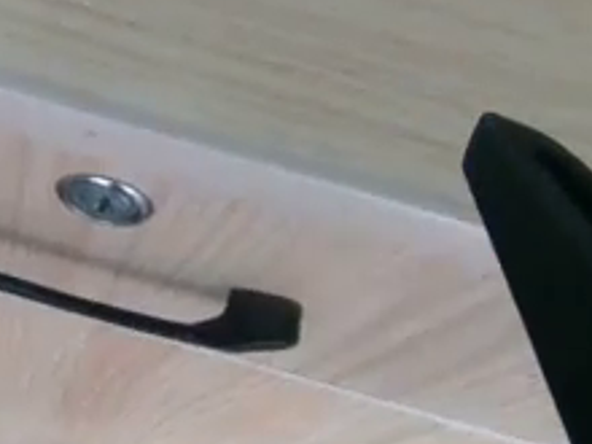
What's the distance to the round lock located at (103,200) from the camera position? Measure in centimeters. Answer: 22.8 cm
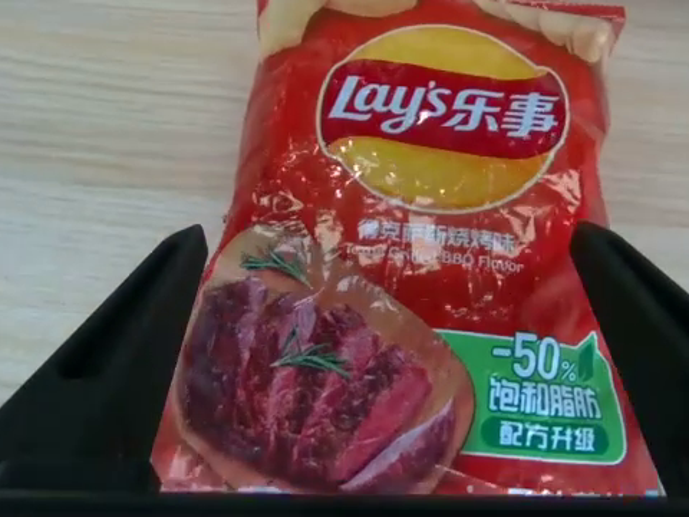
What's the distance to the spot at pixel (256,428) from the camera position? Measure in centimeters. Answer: 13.5 cm
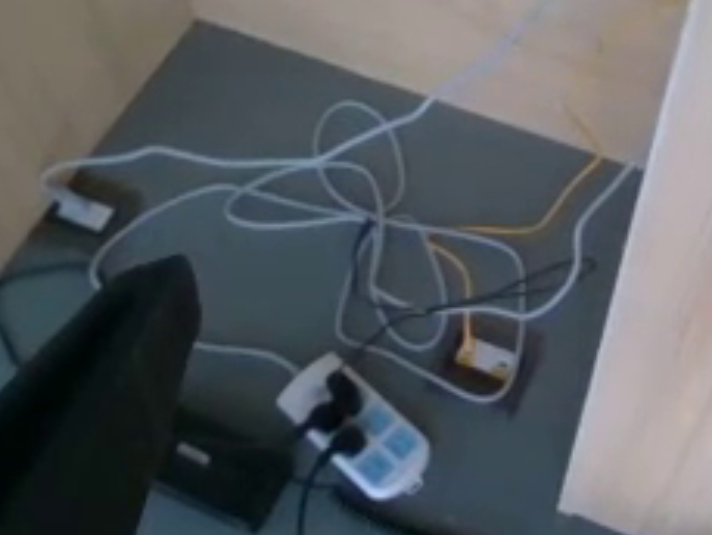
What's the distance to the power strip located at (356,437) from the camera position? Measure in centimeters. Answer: 102.3 cm
